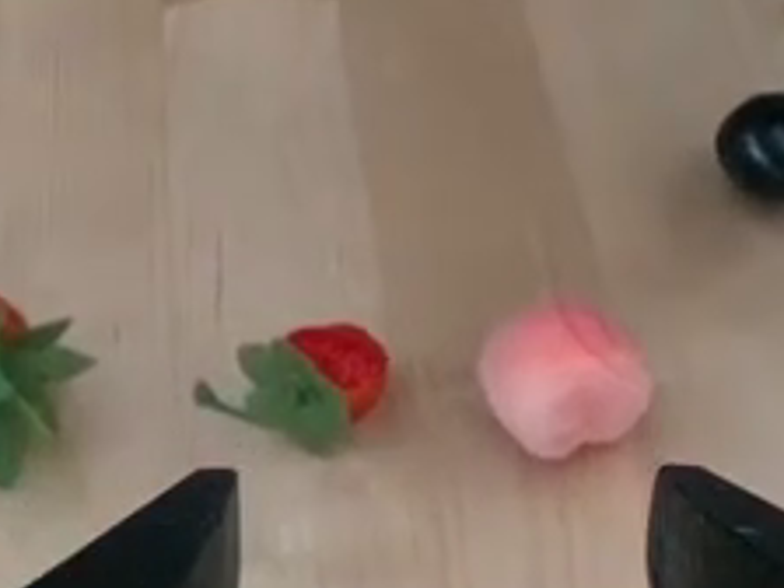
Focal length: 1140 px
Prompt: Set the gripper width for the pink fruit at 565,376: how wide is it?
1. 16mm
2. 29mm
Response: 2. 29mm

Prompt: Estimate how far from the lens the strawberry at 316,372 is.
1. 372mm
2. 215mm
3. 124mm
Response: 2. 215mm

